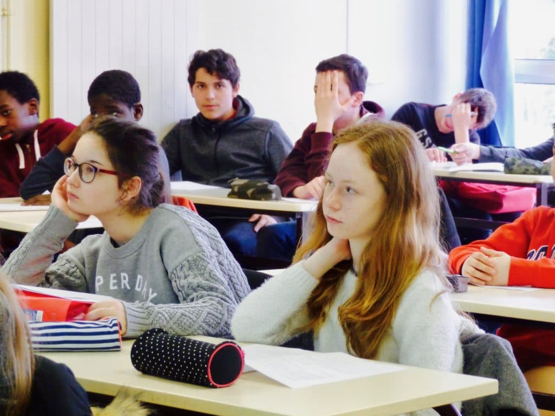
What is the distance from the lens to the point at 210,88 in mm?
8735

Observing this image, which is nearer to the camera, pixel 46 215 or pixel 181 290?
pixel 181 290

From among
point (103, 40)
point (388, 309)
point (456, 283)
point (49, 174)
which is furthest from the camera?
point (103, 40)

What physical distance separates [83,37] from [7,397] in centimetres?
644

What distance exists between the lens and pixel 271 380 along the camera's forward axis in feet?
8.53

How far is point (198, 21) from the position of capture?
9.52 meters

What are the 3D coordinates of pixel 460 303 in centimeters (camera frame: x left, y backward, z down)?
(-41, -375, 22)

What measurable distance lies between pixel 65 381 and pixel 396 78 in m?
10.1

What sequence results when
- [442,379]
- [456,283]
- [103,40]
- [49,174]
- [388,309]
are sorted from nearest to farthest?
[442,379], [388,309], [456,283], [49,174], [103,40]

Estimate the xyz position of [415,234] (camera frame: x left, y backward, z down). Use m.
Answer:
(-0.27, -3.24, 0.05)

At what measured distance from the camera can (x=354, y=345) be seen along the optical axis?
319cm

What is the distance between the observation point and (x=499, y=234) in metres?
4.69

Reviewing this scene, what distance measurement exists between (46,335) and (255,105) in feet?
23.4

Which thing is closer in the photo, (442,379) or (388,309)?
(442,379)

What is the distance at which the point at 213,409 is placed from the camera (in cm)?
237

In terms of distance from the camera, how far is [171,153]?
913 cm

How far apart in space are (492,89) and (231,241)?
5.20 m

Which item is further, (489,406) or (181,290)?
(181,290)

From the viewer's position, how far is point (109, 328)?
301 centimetres

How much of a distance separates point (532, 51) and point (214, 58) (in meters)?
4.43

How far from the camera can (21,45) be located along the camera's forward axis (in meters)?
8.01

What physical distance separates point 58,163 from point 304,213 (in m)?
1.01

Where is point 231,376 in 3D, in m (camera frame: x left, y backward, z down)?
(0.07, -2.54, 0.26)
